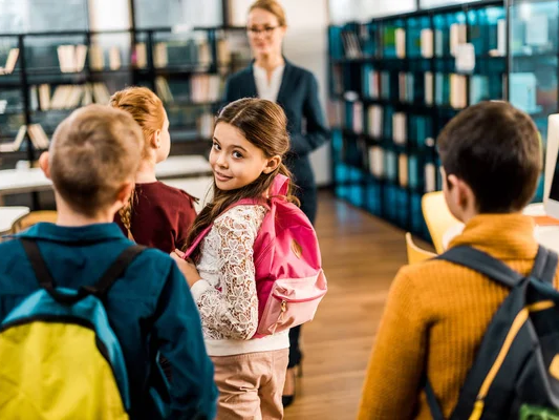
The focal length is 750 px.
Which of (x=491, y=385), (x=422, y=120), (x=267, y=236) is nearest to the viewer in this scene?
(x=491, y=385)

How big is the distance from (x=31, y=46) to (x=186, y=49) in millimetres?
1640

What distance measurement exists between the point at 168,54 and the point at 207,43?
1.37 feet

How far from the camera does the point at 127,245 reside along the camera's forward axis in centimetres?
133

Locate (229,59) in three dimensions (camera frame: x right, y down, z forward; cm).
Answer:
(-53, -158, 793)

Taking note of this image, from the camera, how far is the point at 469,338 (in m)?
1.21

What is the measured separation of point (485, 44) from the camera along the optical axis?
5.34 metres

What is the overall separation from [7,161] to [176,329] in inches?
271

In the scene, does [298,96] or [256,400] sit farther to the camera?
[298,96]

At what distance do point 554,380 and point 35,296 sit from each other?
0.84 m

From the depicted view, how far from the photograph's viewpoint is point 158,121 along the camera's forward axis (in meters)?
2.10

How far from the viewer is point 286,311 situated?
6.12 feet

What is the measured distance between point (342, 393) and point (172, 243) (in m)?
1.68

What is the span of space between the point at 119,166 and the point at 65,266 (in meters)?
0.19

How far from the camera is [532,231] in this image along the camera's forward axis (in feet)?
4.16

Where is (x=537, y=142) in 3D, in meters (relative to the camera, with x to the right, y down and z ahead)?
(0.43, -0.11, 1.26)

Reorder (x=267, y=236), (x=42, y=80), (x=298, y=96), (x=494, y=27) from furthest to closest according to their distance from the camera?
1. (x=42, y=80)
2. (x=494, y=27)
3. (x=298, y=96)
4. (x=267, y=236)

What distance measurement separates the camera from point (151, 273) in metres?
1.30

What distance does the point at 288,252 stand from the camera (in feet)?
6.22

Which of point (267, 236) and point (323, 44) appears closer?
point (267, 236)

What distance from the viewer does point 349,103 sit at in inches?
319

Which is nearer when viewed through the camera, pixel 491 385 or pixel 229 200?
pixel 491 385

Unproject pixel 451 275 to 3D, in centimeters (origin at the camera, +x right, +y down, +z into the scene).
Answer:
(28, 11, 122)
